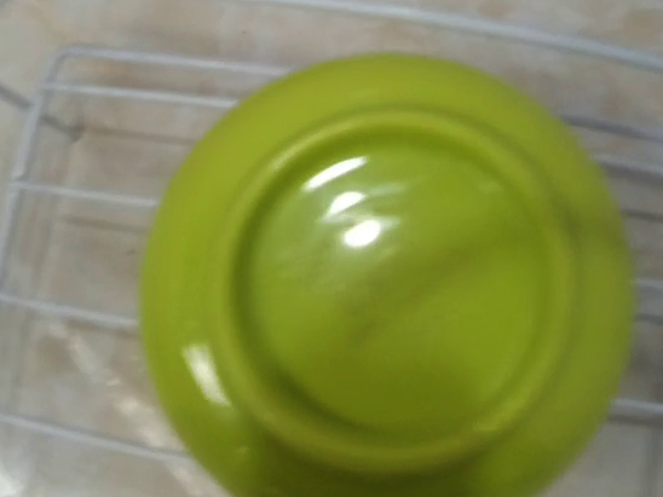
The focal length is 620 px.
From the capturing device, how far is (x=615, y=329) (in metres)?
0.101

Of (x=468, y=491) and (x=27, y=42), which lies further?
(x=27, y=42)

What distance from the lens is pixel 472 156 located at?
0.099 metres

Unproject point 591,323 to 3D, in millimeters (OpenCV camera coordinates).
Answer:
(44, 13, 98)

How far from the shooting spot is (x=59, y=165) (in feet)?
0.602

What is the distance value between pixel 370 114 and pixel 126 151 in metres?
0.109

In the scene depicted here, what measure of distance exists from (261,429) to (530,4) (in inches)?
6.30

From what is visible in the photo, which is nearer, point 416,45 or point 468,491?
point 468,491

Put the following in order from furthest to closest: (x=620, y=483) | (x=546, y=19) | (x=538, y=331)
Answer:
(x=546, y=19), (x=620, y=483), (x=538, y=331)

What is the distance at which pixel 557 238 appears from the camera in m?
0.096

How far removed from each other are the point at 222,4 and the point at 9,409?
14.3 centimetres

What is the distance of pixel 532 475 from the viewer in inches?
3.88

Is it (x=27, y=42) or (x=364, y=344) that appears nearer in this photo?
(x=364, y=344)

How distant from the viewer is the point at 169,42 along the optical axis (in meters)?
0.188

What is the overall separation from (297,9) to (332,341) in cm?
12.8

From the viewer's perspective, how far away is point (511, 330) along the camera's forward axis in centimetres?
9.7

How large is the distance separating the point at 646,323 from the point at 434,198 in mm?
109

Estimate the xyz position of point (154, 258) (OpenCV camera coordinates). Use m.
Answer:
(-0.032, 0.002, 0.109)

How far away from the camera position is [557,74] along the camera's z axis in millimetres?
183

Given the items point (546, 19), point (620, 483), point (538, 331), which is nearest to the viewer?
point (538, 331)

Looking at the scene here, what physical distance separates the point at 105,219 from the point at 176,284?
0.088m

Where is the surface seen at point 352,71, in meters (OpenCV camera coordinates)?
(0.004, -0.032, 0.109)

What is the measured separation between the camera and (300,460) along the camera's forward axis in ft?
0.315
